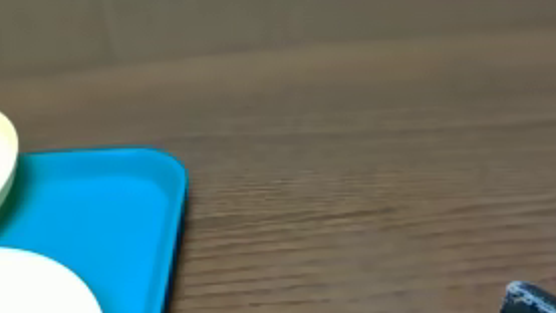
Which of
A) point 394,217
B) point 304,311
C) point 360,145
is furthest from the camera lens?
point 360,145

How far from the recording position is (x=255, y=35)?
1.992 ft

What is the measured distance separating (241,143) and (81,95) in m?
0.182

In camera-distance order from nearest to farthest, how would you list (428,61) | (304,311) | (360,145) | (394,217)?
1. (304,311)
2. (394,217)
3. (360,145)
4. (428,61)

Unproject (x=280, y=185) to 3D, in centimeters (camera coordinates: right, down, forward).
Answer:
(0.0, 1.8, 43.6)

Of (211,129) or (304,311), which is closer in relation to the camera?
(304,311)

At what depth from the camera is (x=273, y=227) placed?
40.2 centimetres

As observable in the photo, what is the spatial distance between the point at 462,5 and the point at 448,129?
16.8 cm

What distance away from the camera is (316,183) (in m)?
0.435

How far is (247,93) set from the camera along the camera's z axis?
0.549 m

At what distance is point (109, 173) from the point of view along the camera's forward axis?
17.88 inches

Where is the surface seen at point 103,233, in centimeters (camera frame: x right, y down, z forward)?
(-11.0, 4.8, 40.5)

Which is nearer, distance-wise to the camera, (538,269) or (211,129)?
(538,269)

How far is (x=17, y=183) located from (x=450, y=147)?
0.302m

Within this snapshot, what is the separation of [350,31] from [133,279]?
33.3 cm

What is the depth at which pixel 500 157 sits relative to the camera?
44.3 cm

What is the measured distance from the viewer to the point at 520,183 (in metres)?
0.420

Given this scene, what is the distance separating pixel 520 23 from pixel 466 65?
8.9 centimetres

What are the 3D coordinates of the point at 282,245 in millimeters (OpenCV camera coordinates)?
(1, 50, 387)

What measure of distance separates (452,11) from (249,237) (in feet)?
1.035

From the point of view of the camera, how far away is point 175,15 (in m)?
0.598

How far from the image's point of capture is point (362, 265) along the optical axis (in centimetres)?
37.1

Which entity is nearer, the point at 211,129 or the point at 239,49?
the point at 211,129
